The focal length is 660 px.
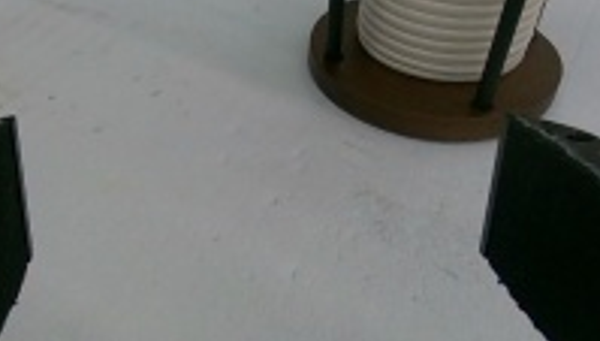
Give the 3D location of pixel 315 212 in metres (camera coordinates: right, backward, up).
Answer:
(0.004, -0.233, -0.015)

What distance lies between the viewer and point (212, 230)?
22.2 centimetres

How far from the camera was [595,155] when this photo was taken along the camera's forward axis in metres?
0.098

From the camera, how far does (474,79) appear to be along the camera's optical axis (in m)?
0.278

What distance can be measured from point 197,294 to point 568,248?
129mm

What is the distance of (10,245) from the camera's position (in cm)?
9.4

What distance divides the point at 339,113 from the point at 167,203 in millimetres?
86

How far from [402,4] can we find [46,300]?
17.2 centimetres

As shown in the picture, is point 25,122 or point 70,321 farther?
point 25,122

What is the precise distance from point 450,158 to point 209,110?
0.318 feet

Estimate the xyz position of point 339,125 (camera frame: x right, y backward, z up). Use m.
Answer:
(0.015, -0.271, 0.018)

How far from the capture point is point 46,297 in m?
0.195

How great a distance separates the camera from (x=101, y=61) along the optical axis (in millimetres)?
293

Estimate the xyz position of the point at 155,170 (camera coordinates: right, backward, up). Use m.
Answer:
(-0.055, -0.242, 0.000)

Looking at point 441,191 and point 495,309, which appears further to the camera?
point 441,191

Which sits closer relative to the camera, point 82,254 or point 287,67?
point 82,254

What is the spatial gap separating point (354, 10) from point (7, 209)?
0.249 meters

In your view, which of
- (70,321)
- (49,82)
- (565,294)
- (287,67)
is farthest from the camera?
(287,67)

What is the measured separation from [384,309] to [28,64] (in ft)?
0.636

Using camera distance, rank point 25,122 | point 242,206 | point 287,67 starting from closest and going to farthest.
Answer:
point 242,206
point 25,122
point 287,67

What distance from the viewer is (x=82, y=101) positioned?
0.270 meters

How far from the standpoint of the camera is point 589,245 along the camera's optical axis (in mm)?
92

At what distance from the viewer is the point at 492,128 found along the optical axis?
267 mm
